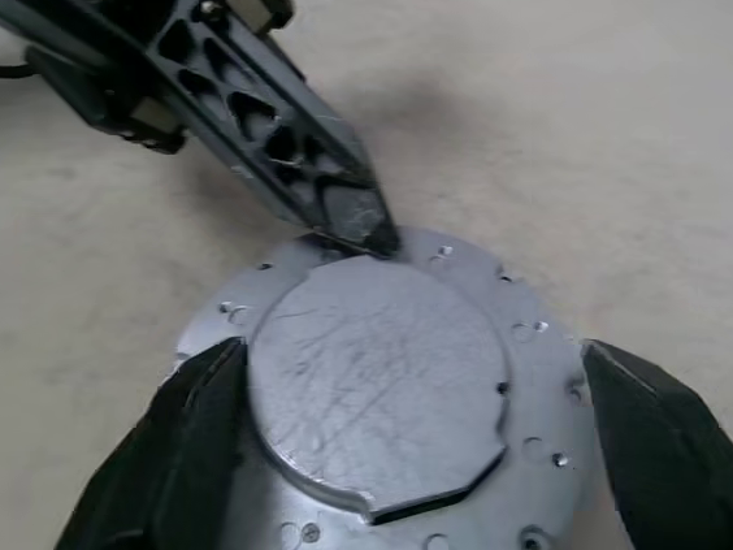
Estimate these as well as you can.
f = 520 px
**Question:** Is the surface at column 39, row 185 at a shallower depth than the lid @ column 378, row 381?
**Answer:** No

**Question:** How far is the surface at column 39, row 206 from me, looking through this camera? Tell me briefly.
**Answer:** I'd estimate 15.0 cm.

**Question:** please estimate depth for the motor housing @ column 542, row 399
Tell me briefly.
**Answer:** Somewhere near 9.8 cm.

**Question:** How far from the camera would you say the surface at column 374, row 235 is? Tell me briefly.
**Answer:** 12.2 cm or so.

